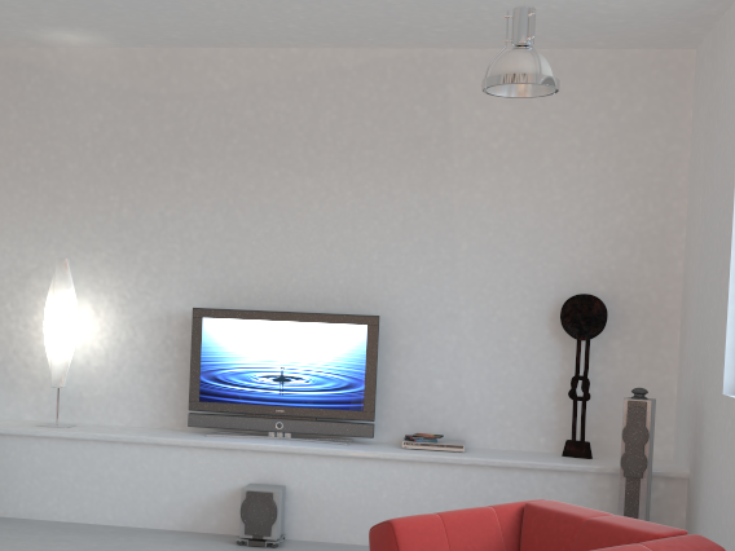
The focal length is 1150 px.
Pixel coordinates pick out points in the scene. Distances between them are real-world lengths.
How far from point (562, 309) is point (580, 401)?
0.68 meters

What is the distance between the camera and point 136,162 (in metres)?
8.61

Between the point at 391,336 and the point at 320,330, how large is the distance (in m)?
0.55

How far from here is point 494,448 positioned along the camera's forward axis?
8272mm

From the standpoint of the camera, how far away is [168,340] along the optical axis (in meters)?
8.53

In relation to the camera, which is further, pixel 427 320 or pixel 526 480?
pixel 427 320

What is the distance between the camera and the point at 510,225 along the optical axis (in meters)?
8.34

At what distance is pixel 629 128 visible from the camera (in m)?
8.29

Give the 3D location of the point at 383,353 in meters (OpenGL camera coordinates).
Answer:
(0.12, -0.57, -8.38)

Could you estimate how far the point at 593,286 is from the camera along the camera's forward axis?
27.1 feet

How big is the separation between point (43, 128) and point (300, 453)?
127 inches

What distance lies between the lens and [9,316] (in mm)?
8653

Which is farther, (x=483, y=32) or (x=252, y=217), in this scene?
(x=252, y=217)

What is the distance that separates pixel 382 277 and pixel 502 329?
939 millimetres

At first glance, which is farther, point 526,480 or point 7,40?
point 7,40

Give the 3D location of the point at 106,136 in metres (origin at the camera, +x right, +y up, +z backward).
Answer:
(-1.97, 1.05, -8.64)

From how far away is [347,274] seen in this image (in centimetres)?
843

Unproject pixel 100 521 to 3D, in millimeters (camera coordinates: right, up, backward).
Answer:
(-1887, -1741, -7906)

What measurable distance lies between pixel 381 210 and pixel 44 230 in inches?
101

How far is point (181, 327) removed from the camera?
28.0 ft

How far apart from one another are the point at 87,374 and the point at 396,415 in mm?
2369
